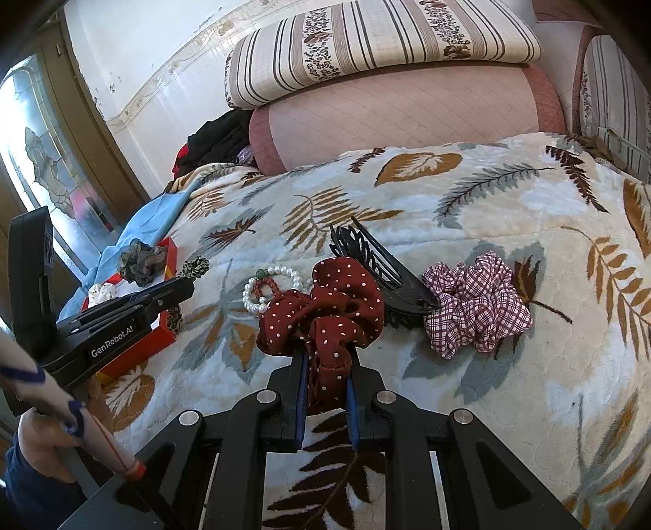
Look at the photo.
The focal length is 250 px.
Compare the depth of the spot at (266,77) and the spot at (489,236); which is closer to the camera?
That would be the spot at (489,236).

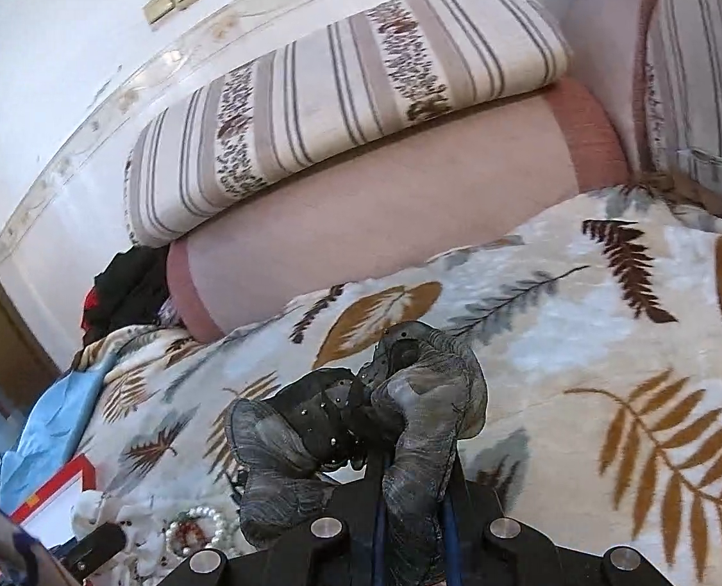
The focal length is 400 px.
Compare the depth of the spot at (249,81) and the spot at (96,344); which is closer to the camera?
That would be the spot at (249,81).

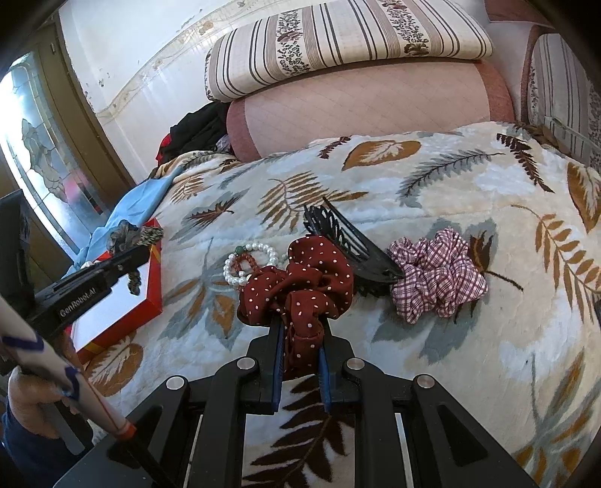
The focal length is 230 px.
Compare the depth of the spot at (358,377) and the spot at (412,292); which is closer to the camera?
That would be the spot at (358,377).

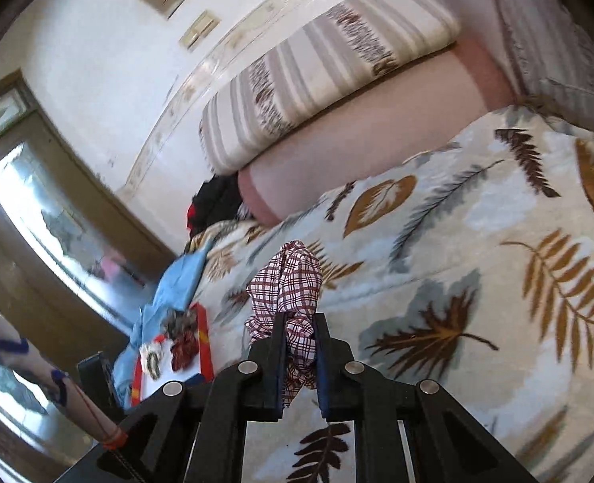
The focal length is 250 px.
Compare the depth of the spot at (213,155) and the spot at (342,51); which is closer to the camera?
That would be the spot at (342,51).

